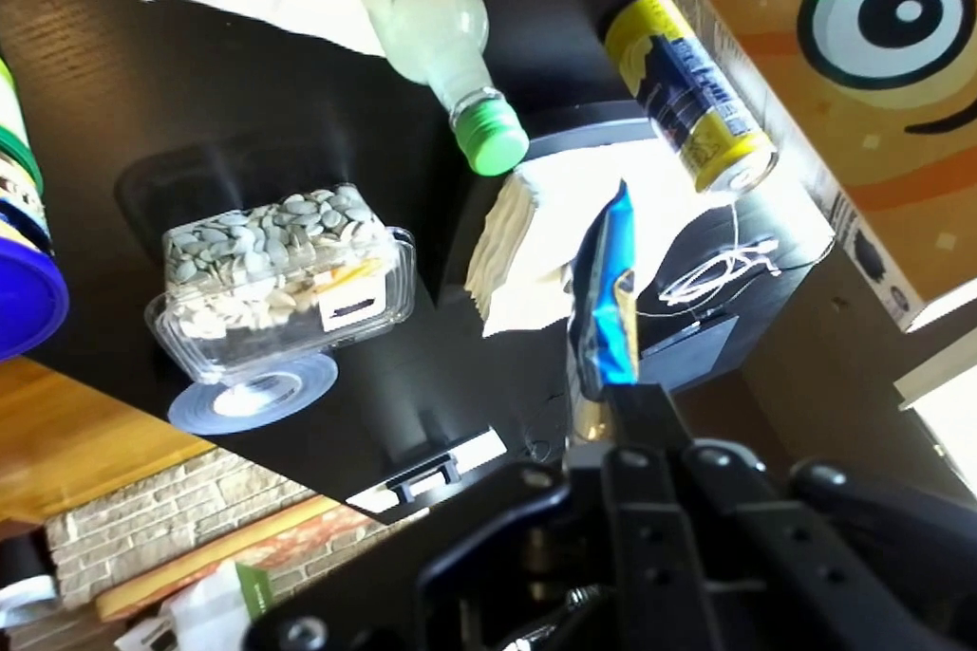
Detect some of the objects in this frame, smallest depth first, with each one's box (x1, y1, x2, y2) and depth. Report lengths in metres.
- bottle with green cap: [365, 0, 529, 176], 0.291 m
- yellow can: [604, 0, 778, 204], 0.454 m
- clear plastic seed container: [146, 185, 416, 384], 0.497 m
- white napkin stack: [465, 139, 712, 336], 0.528 m
- roll of tape: [168, 354, 338, 436], 0.691 m

